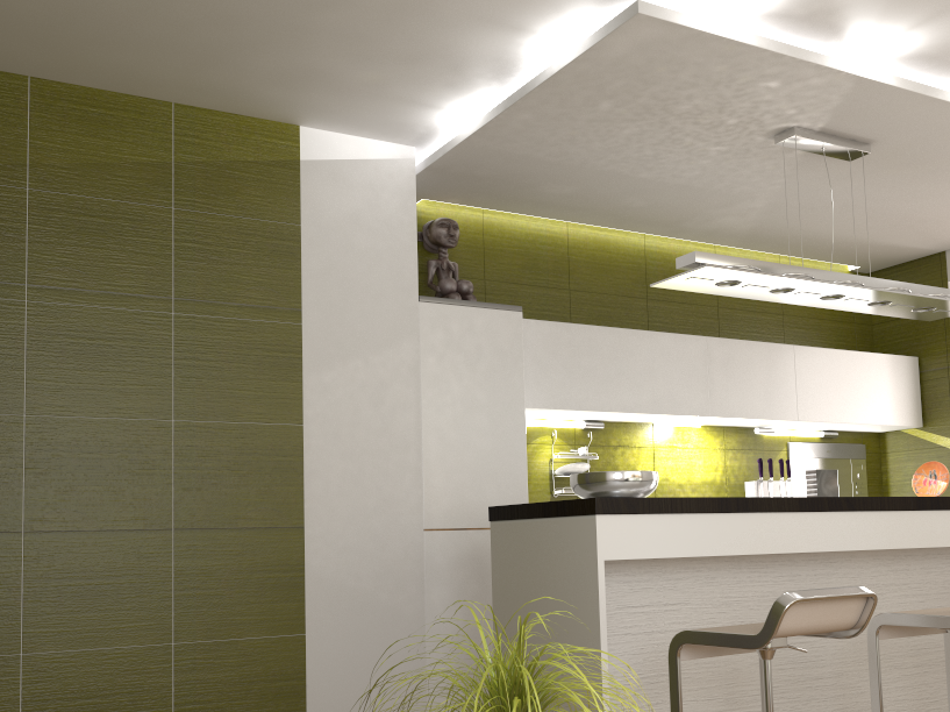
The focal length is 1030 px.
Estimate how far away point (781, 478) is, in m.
5.90
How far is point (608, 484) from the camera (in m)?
3.61
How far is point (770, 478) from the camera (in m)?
5.85
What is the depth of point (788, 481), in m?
5.92
